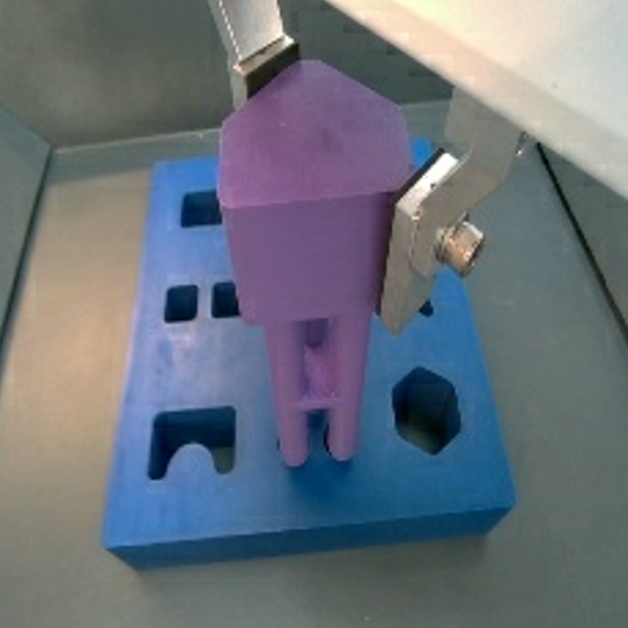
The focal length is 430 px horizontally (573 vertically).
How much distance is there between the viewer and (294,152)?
120 millimetres

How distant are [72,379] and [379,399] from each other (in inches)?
9.26

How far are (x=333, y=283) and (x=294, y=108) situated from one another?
0.042 m

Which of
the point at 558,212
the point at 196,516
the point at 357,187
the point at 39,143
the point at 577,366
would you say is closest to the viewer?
the point at 357,187

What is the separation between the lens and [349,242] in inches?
4.83

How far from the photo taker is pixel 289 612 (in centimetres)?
25.8

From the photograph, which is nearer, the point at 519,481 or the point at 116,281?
the point at 519,481

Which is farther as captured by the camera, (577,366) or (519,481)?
(577,366)

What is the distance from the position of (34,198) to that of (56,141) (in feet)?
0.197

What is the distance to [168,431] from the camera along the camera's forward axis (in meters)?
0.272

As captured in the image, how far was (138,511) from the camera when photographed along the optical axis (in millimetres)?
236

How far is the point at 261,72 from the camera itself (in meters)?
0.134

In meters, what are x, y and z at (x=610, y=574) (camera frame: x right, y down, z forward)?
(0.185, 0.122, 0.264)

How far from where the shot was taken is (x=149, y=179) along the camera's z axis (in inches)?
16.42

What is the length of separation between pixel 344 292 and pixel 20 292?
0.346m

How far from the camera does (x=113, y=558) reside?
272mm

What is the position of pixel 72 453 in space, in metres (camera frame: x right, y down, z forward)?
(-0.172, 0.075, 0.302)

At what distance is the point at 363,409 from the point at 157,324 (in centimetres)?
14.2

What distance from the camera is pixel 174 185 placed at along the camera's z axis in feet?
1.116

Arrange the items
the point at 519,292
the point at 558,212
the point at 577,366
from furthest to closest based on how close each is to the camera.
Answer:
the point at 558,212
the point at 519,292
the point at 577,366

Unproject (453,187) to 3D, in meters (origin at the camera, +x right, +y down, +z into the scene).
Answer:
(0.033, -0.022, 0.100)

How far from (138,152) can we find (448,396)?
352 millimetres

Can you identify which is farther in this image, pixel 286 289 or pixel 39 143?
pixel 39 143
